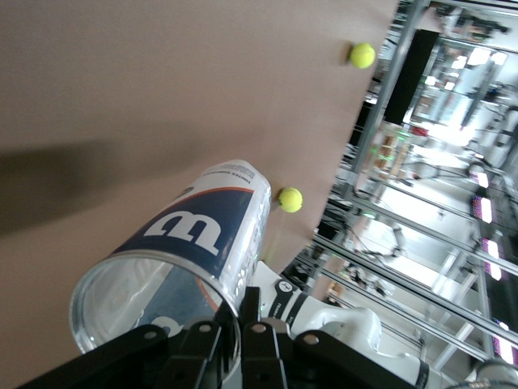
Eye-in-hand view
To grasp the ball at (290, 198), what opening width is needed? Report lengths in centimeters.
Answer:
~6.3 cm
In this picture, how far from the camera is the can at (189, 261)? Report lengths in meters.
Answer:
~0.128 m
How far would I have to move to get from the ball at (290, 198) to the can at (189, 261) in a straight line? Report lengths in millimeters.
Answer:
~725 mm
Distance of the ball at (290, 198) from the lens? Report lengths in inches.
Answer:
~33.3 in
